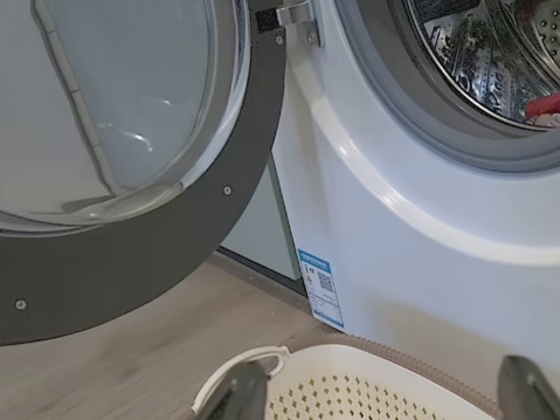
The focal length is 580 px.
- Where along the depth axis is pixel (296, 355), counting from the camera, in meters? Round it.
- About 0.59m from the camera.
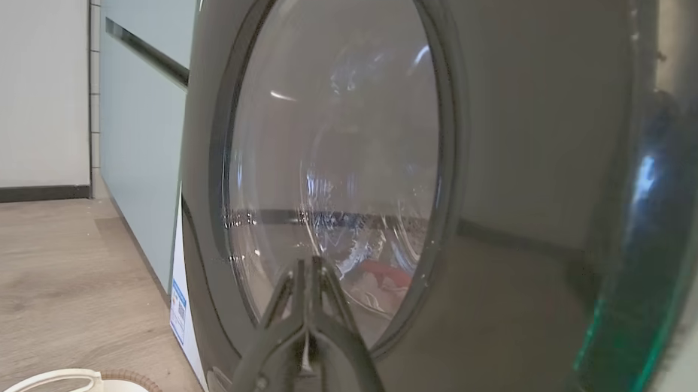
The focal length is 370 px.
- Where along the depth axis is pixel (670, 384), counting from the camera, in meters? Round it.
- About 0.15m from the camera.
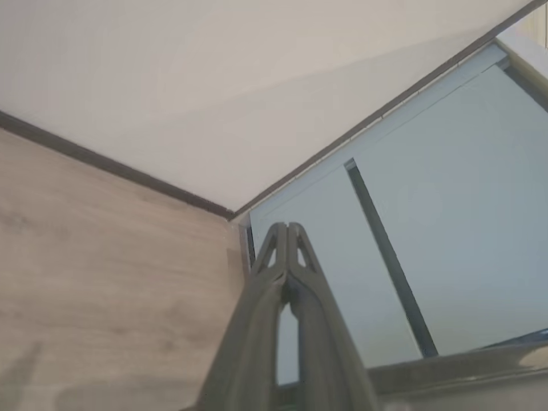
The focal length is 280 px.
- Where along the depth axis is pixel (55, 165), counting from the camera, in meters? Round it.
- About 0.70m from the camera.
